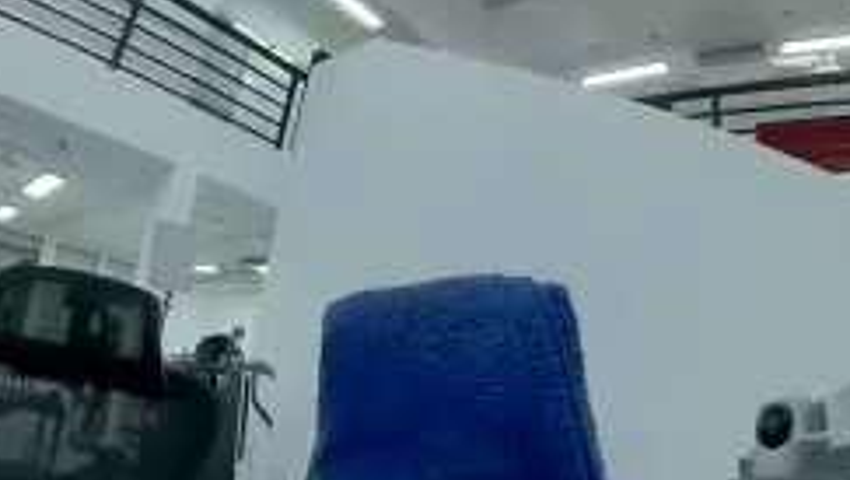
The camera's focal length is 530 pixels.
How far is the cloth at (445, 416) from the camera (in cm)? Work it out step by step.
Real size ≈ 8.4 cm
Opposite edges: (316, 416), (592, 416)
Apparent size = 592 − 316 = 276 px
Depth = focal length × real size / apparent size = 530 × 8.4 / 276 = 16.1 cm
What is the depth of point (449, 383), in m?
0.152
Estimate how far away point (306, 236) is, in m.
3.948
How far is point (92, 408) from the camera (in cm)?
80.2
